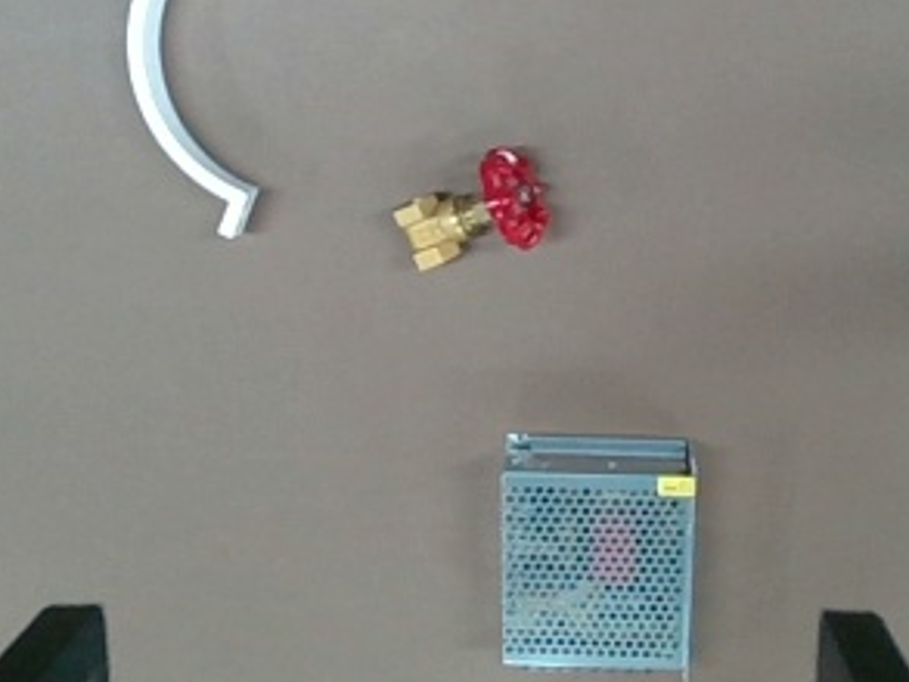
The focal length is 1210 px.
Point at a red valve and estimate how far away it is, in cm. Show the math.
Location: (510, 181)
Edges: (499, 150), (531, 245)
Span in pixels = √((531 - 499)² + (245 - 150)²) = 100 px
Real span ≈ 4.8 cm
Depth = focal length × real span / span in pixels = 1210 × 4.8 / 100 = 58.1 cm
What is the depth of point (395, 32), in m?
0.612
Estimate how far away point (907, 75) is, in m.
0.602
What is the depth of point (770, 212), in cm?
61.9
